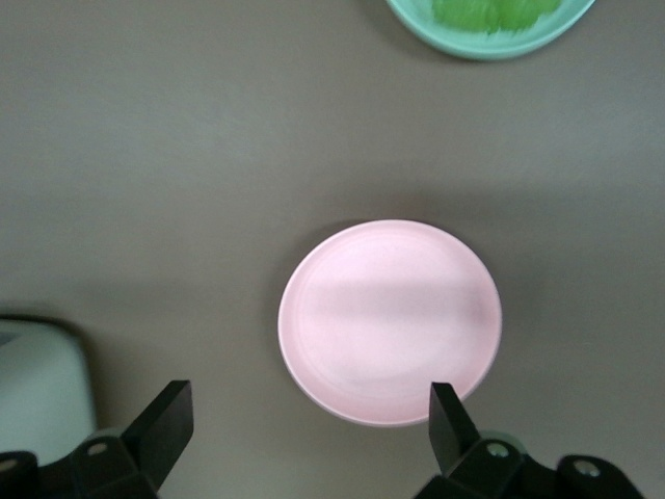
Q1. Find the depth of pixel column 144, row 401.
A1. 40.2 cm

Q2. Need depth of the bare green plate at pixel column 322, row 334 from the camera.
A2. bare green plate not found

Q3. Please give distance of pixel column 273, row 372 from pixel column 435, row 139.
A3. 26.6 cm

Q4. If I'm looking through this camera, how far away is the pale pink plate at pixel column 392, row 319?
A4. 38.2 cm

